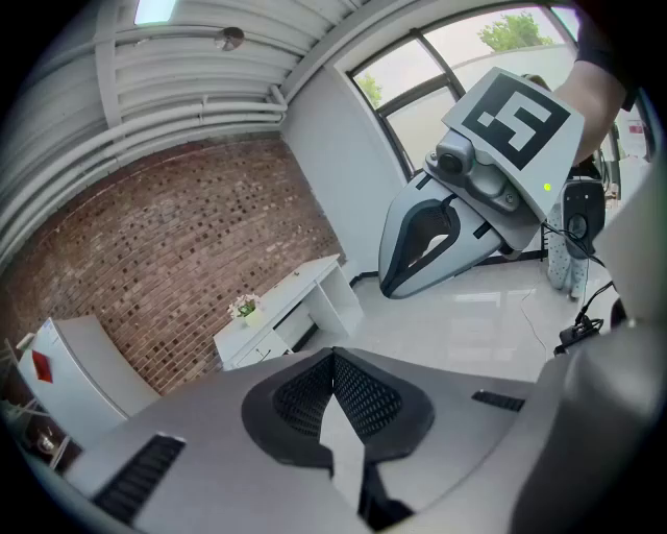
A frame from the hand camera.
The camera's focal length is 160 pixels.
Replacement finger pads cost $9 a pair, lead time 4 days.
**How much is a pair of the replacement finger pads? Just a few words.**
$9 a pair

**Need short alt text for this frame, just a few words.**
Gripper view of room with brick wall

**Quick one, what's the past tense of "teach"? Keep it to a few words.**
It's "taught"

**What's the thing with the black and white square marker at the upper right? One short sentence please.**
It's a grey and white hand-held gripper.

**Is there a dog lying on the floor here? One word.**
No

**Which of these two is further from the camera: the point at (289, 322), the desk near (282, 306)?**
The point at (289, 322) is the farther one.

